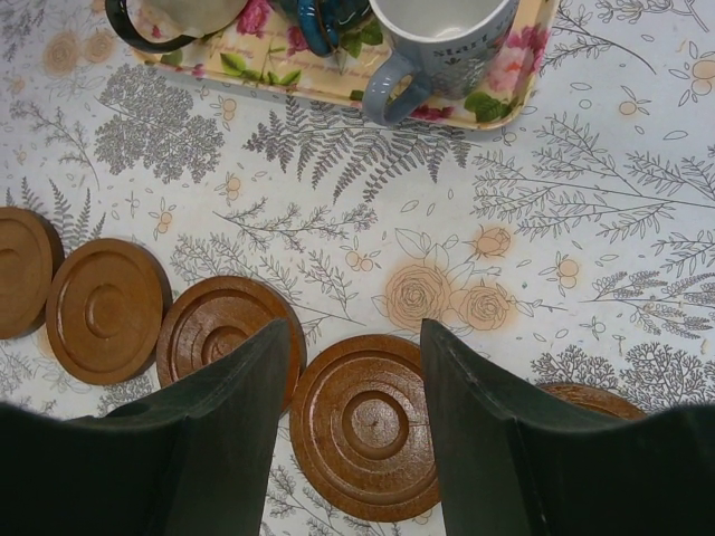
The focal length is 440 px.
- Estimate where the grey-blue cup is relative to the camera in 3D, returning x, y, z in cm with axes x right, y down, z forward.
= [3.7, -10.0, 18.9]
